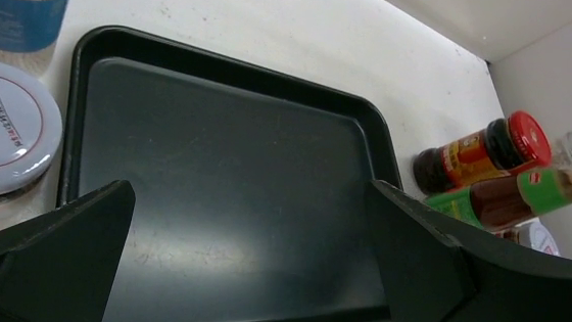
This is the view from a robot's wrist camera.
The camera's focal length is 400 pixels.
Please estimate the fingertips' distance from the white-capped jar located at (0,119).
(a) 11.5 centimetres (b) 7.4 centimetres
(a) 11.5 centimetres
How far away does the red-lidded jar located at (511,145) sit from the point where this was shot?
(a) 27.3 centimetres (b) 40.9 centimetres
(b) 40.9 centimetres
What's the left-right separation from the fingertips to the red-lidded jar located at (511,145)?
(a) 26.5 centimetres to the left (b) 26.5 centimetres to the right
(b) 26.5 centimetres to the right
